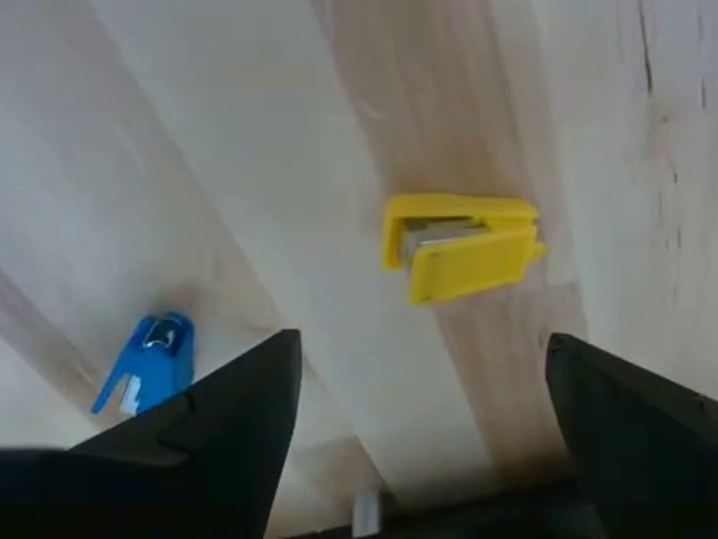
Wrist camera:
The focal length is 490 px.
* **lens-to-bench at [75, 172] distance (mm):** 121
* **the yellow stapler span across (mm):** 25
* **physical length of the yellow stapler (mm):** 45
* **the yellow stapler camera distance (mm):** 114
